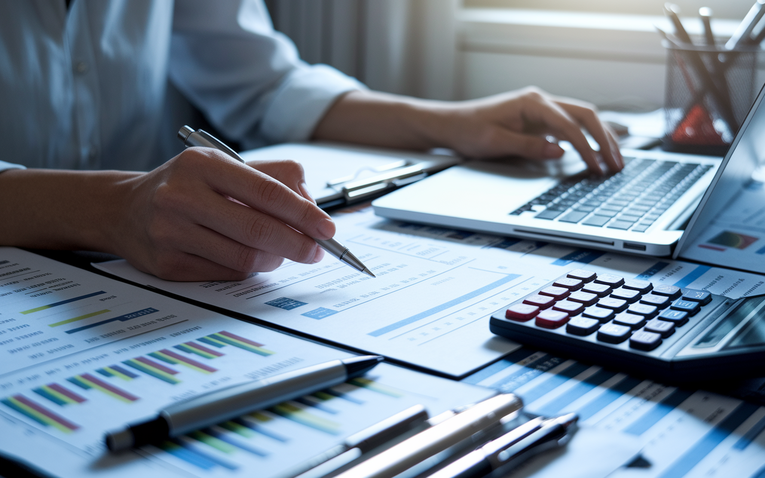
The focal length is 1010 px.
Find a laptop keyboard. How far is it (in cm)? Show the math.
Position in the image: (617, 196)
Endpoints: (510, 213), (710, 167)
Size in the image = sqrt((710 - 510)^2 + (213 - 167)^2) = 205 px
Physical size ≈ 15.0 cm
Depth = focal length * physical size / size in the image = 1010 * 15.0 / 205 = 73.9 cm
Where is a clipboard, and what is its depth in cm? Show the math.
Position in the image: (355, 168)
Endpoints: (240, 155), (459, 162)
Size in the image = sqrt((459 - 240)^2 + (162 - 155)^2) = 219 px
Physical size ≈ 17.8 cm
Depth = focal length * physical size / size in the image = 1010 * 17.8 / 219 = 82.1 cm
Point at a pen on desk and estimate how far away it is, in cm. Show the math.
Position in the image: (239, 401)
Endpoints: (106, 440), (381, 358)
Size in the image = sqrt((381 - 106)^2 + (440 - 358)^2) = 287 px
Physical size ≈ 13.9 cm
Depth = focal length * physical size / size in the image = 1010 * 13.9 / 287 = 48.9 cm
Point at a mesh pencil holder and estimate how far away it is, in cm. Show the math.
Position in the image: (707, 97)
Endpoints: (688, 152), (722, 49)
Size in the image = sqrt((722 - 688)^2 + (152 - 49)^2) = 108 px
Physical size ≈ 9.7 cm
Depth = focal length * physical size / size in the image = 1010 * 9.7 / 108 = 90.7 cm
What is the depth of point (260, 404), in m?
0.49
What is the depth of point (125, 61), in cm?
93.4
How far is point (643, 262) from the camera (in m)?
0.65
